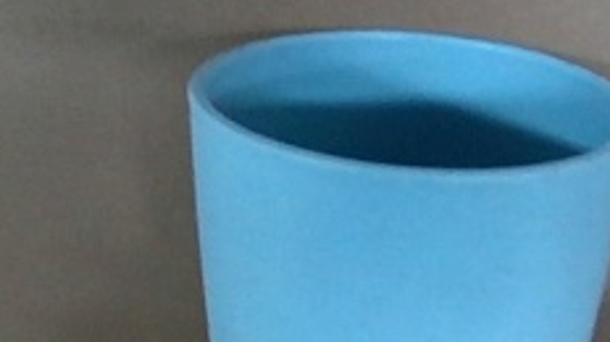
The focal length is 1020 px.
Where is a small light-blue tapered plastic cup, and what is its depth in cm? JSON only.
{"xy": [411, 190], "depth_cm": 15.9}
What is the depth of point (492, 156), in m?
0.218
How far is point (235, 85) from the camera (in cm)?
20.5
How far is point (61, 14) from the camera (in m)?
0.215
